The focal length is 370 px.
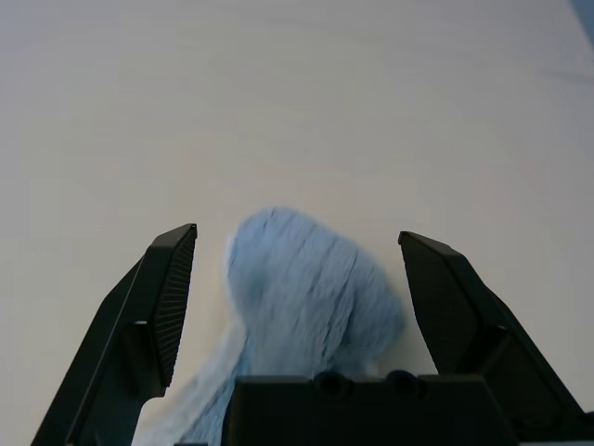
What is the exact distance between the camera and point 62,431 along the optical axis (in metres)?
0.058

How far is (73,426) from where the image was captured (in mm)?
58

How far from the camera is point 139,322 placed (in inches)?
2.95
